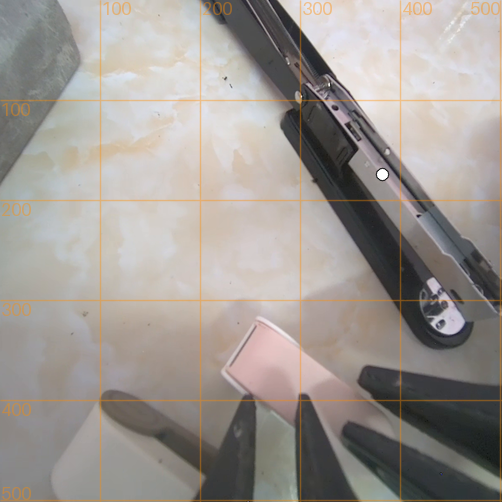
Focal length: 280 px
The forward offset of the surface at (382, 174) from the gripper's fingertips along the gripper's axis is 0.077 m.
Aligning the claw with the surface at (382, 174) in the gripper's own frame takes 0.056 m to the right and 0.057 m up.
